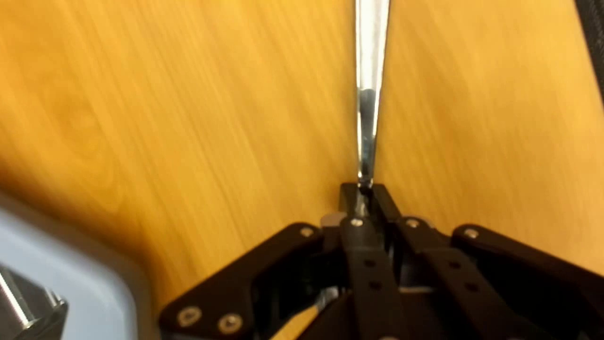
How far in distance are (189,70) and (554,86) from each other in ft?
0.553

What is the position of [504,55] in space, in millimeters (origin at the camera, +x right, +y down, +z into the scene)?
(87, -49, 149)

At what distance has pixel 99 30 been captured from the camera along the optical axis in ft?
0.599

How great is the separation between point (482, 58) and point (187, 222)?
0.561 feet

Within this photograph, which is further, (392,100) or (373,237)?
(392,100)

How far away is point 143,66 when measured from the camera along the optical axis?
0.182 m

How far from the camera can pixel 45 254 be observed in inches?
6.36

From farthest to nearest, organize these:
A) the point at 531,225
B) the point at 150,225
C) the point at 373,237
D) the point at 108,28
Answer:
the point at 150,225 → the point at 108,28 → the point at 531,225 → the point at 373,237

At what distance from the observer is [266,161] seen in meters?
0.181

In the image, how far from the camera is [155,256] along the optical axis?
207 millimetres

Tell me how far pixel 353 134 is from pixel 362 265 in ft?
0.284

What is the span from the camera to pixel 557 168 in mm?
154

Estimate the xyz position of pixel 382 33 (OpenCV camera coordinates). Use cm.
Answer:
(3.5, -6.0, 15.1)

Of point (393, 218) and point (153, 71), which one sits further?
point (153, 71)

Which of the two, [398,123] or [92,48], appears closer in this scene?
[398,123]

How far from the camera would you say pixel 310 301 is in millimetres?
119

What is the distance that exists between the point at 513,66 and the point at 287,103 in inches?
4.01

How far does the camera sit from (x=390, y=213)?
138 mm

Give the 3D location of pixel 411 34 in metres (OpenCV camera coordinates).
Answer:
(0.049, -0.060, 0.154)

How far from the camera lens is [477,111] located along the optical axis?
156mm

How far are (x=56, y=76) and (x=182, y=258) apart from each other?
0.407 ft

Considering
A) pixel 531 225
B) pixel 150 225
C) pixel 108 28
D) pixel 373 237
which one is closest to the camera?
pixel 373 237
